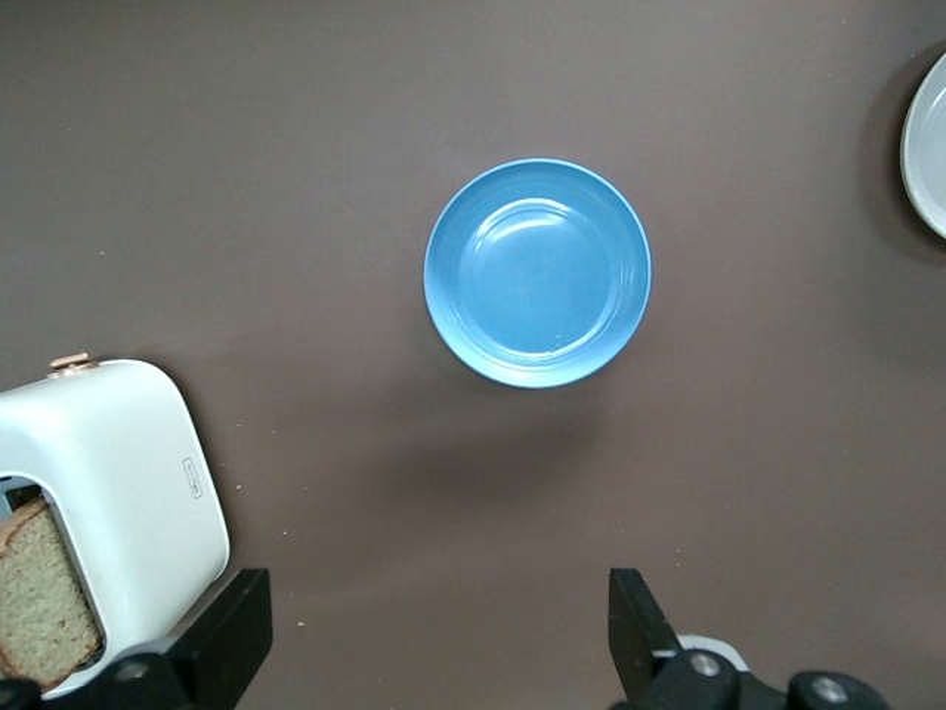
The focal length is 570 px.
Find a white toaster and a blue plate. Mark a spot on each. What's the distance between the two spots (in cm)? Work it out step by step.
White toaster: at (127, 490), depth ≈ 42.7 cm
Blue plate: at (537, 274), depth ≈ 51.9 cm
Offset in the image plane ≈ 36.2 cm
Depth offset = 51.9 − 42.7 = 9.2 cm
Distance = √(offset in the image plane² + depth offset²) = √(36.2² + 9.2²) = 37.4 cm
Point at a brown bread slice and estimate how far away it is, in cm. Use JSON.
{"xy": [37, 590], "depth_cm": 37.0}
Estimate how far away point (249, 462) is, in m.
0.55
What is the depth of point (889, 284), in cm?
52.9
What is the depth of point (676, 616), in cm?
58.9
